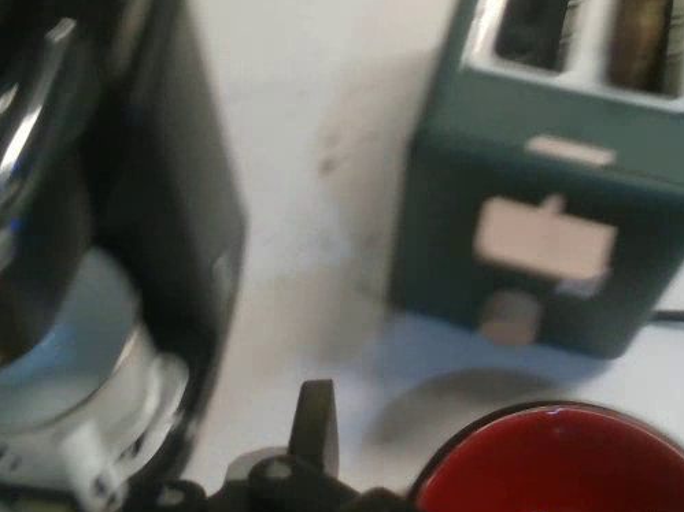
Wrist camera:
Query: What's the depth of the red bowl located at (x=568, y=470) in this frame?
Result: 15.7 inches
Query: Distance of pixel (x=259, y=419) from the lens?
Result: 17.1 inches
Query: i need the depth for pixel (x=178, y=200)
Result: 13.7 inches
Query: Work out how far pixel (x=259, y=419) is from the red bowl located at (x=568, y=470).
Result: 6.2 inches
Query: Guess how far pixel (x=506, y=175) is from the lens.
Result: 13.2 inches
